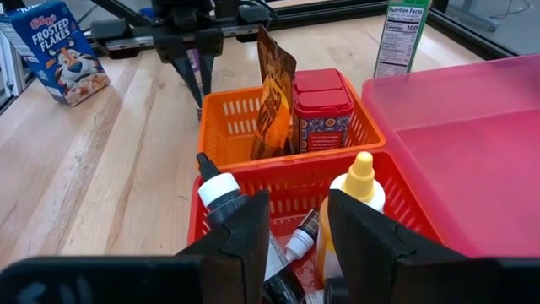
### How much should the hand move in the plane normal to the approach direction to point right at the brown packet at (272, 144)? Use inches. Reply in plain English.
Aligning the claw with the brown packet at (272, 144) in the gripper's own frame takes 0.4 in left and 0.8 in down.

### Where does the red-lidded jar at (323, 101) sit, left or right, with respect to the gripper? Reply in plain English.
With respect to the fingers, the red-lidded jar at (323, 101) is located on the right.

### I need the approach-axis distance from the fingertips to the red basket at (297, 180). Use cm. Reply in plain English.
The fingertips would draw even with the red basket at (297, 180) after a forward move of 9.6 cm.

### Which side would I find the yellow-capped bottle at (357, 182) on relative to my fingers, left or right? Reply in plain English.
To center on the yellow-capped bottle at (357, 182), the arm must translate right.

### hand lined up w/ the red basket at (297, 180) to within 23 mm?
No

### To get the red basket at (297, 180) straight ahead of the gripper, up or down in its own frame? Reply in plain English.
In the tool frame, the vertical direction toward the red basket at (297, 180) is down.

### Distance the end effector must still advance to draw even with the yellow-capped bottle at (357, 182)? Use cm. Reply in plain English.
Looking down the gripper's axis, the fingertips are behind the yellow-capped bottle at (357, 182) by 1.3 cm.

